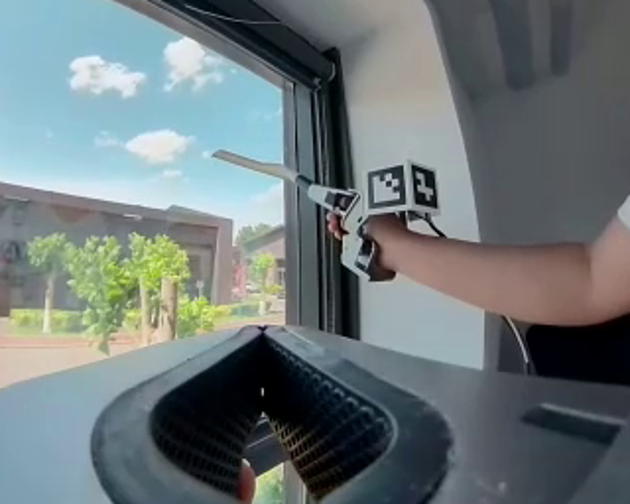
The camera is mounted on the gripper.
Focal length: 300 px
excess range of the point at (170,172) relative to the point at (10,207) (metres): 0.191
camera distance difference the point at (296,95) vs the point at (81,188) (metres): 0.366
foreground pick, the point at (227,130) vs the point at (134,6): point at (134,6)
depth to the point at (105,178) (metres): 0.354
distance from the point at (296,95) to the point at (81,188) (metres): 0.563
